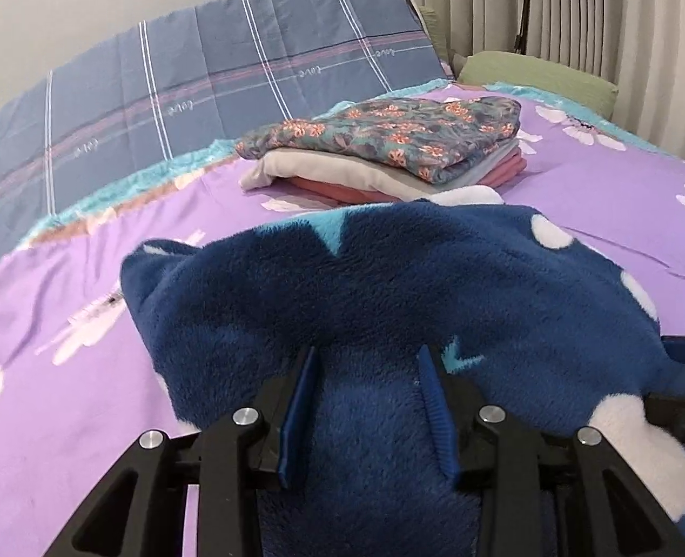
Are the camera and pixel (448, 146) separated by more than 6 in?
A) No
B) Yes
B) Yes
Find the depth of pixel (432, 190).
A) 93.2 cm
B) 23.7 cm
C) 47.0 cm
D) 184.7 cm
B) 23.7 cm
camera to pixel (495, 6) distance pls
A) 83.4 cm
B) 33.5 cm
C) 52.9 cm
A) 83.4 cm
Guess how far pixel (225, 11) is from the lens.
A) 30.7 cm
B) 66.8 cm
B) 66.8 cm
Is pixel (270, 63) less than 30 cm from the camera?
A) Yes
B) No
B) No
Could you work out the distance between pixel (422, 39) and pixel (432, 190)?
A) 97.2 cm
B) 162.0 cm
A) 97.2 cm
